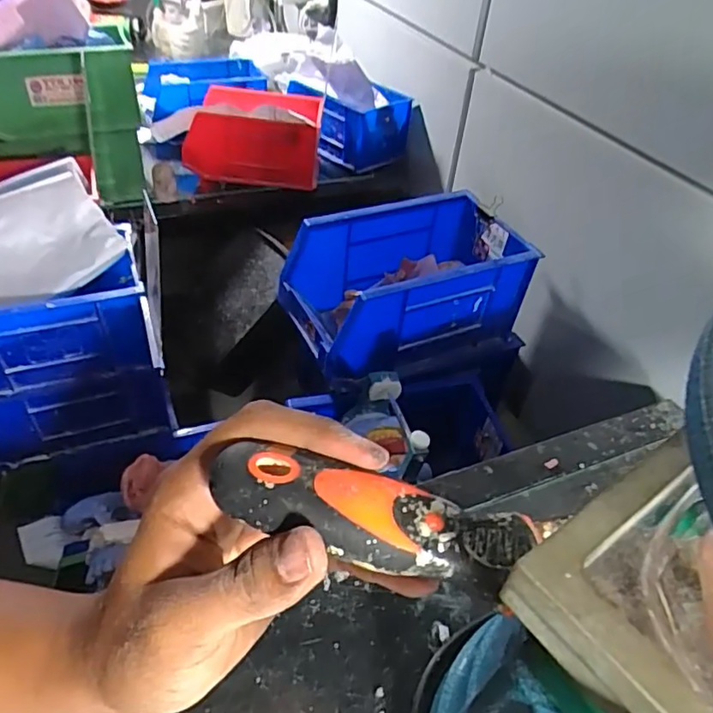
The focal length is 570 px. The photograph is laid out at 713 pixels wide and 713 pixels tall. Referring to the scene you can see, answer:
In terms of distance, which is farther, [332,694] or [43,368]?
[43,368]

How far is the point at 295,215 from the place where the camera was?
67.7cm

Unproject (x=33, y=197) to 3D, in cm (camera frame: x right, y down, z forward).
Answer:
(-25.6, -12.6, 45.3)

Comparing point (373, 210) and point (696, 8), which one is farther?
point (696, 8)

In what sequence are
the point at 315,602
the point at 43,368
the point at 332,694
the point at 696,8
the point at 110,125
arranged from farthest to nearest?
the point at 696,8
the point at 110,125
the point at 43,368
the point at 315,602
the point at 332,694

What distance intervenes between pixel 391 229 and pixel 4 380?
1.226 ft

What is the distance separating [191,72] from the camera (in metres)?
0.770

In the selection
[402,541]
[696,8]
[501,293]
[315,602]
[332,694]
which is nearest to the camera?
[402,541]

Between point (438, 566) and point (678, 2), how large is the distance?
2.943ft

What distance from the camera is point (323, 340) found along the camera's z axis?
20.58 inches

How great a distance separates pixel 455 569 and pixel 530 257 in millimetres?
411

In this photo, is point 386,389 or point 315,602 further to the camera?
point 386,389

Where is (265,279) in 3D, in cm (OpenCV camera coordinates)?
(-10.3, -8.6, 64.2)

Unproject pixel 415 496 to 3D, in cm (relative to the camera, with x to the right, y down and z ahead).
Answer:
(2.0, 4.8, 19.6)

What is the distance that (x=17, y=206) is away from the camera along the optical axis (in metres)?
0.451

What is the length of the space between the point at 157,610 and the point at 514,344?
0.502m

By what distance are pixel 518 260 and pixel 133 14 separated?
2.955 ft

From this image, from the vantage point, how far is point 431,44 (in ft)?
2.344

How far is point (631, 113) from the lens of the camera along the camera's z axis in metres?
0.985

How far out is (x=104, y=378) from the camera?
474mm

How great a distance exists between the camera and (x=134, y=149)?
0.657 meters

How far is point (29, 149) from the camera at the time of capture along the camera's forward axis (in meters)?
0.608

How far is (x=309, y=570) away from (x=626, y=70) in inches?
38.96
